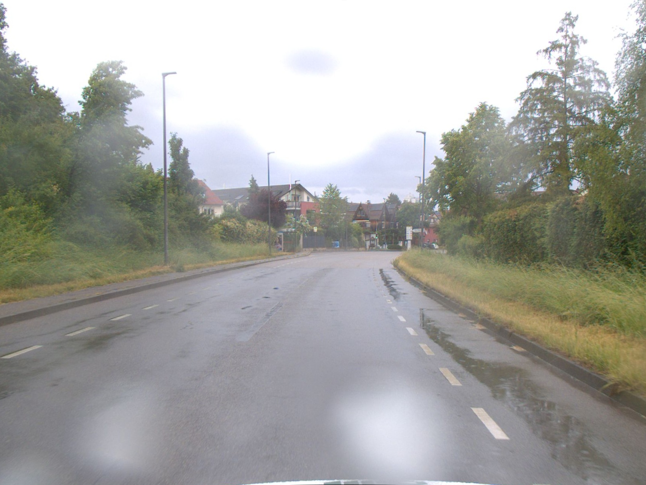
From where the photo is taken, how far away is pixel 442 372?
25.6 ft

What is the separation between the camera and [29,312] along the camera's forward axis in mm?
12339

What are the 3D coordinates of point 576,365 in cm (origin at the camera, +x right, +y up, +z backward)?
(305, -141, -776)

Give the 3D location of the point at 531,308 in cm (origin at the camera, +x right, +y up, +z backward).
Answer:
(399, -120, -1235)

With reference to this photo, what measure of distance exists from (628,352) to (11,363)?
23.8 feet

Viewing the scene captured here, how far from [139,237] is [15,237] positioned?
9927mm

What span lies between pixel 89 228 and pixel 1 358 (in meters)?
17.0

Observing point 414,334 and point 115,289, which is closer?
point 414,334

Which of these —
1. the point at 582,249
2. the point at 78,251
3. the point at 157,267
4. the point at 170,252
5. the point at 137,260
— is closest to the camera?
the point at 582,249

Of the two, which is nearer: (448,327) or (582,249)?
(448,327)

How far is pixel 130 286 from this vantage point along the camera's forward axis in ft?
60.1

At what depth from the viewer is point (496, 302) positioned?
44.5 feet

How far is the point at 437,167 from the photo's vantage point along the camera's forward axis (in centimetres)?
5192

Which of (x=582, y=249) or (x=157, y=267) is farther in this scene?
(x=157, y=267)

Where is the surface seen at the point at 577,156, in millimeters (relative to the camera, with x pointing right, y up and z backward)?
(6526, 2100, -16559)

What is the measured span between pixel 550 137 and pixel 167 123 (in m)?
18.5

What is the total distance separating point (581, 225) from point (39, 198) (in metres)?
18.8

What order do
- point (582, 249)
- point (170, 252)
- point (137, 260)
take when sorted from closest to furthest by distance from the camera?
point (582, 249) → point (137, 260) → point (170, 252)

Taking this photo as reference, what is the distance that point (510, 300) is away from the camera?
13.9 m

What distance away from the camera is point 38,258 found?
62.9 feet

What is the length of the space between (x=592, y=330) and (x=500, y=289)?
564 cm

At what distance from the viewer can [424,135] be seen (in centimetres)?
4182

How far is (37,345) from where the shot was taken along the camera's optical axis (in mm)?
9534
